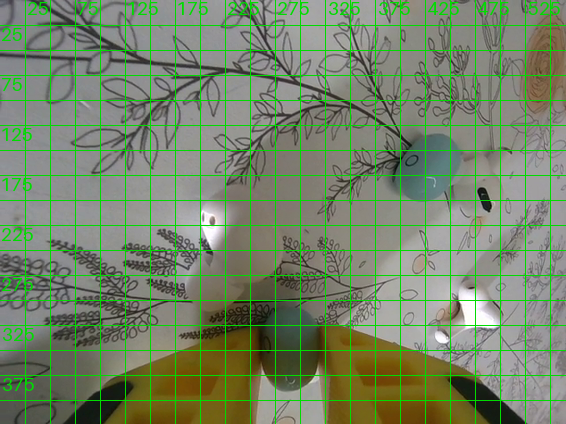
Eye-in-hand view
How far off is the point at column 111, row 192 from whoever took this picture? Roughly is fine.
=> 6cm.
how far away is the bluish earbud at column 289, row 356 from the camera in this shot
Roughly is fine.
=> 8cm.
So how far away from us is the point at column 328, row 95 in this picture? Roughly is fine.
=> 9cm.
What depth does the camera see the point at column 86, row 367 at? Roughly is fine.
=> 7cm.
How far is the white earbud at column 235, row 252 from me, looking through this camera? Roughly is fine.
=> 7cm.
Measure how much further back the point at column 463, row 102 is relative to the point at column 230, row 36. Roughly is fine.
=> 5cm.
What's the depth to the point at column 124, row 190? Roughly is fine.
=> 7cm.
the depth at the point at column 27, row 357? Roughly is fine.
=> 6cm.
